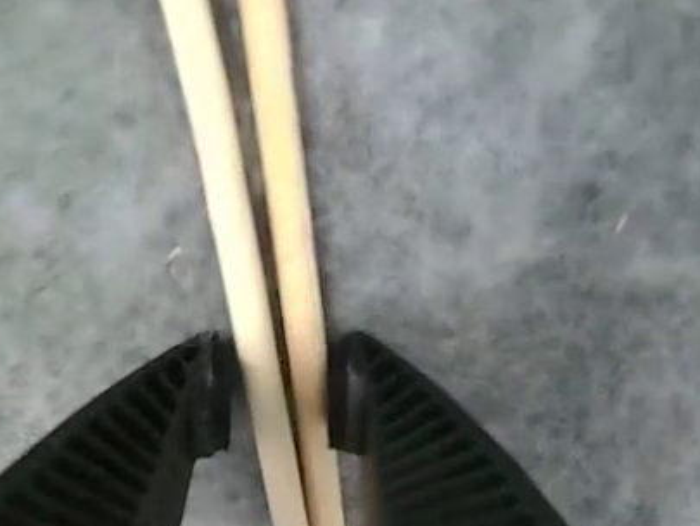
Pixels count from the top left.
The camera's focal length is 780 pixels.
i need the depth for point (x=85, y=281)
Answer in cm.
10.8 cm.
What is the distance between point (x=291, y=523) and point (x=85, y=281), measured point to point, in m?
0.052 m.
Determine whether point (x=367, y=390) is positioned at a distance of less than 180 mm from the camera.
Yep.
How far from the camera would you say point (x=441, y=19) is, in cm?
10.1 cm.
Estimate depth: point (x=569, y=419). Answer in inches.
5.1 in.
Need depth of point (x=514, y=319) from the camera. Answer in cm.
12.0 cm.
